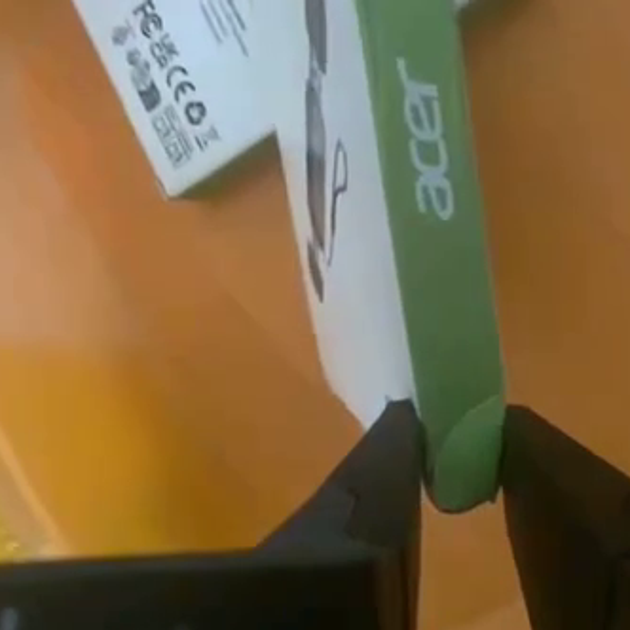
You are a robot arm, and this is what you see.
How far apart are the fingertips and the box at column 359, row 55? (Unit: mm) 65
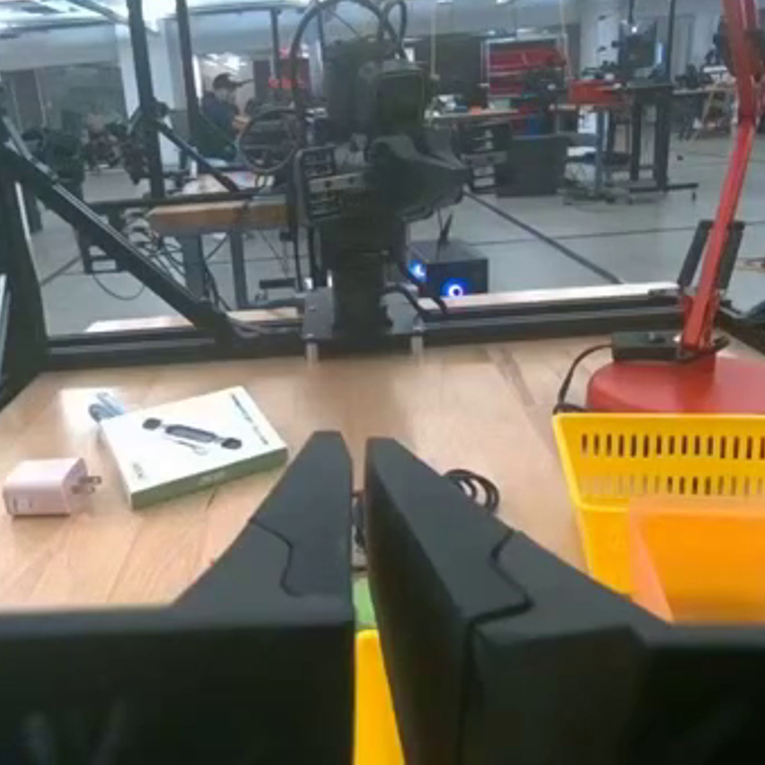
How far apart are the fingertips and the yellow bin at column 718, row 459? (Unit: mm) 400
